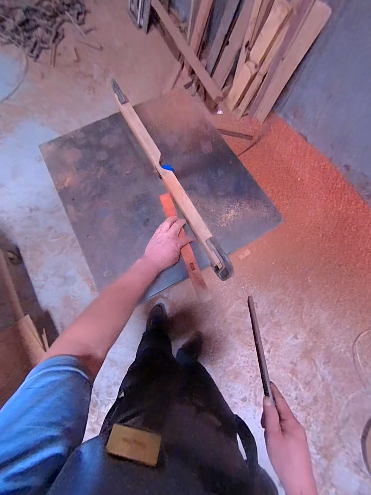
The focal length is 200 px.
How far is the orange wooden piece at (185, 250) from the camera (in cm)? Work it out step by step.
Opposite edges: (163, 193), (206, 301)
Actual span ≈ 31.9 cm
Span in pixels = √((206 - 163)² + (301 - 193)²) = 116 px
Depth = focal length × actual span / span in pixels = 200 × 31.9 / 116 = 55.0 cm
